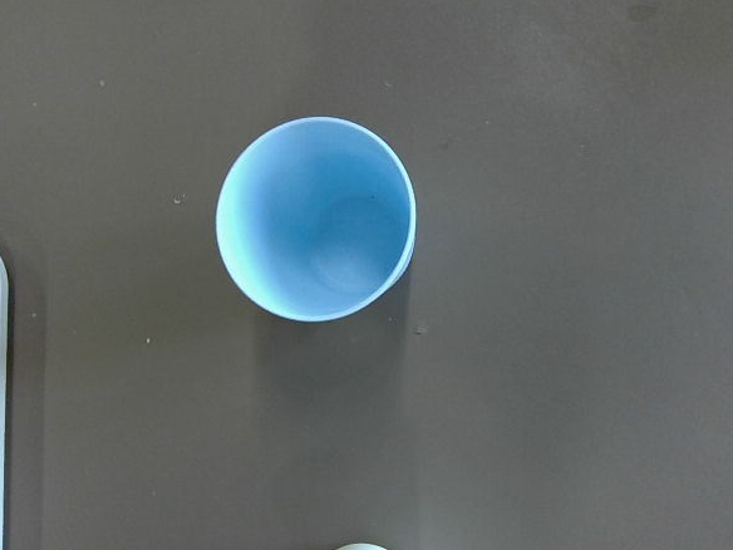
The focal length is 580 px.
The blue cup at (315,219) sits 0.297 m from the camera.
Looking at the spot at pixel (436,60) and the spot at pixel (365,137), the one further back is the spot at pixel (436,60).
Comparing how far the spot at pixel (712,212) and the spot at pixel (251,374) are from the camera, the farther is the spot at pixel (251,374).
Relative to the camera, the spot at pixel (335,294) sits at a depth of 0.289 m.
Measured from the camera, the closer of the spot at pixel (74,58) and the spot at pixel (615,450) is the spot at pixel (615,450).
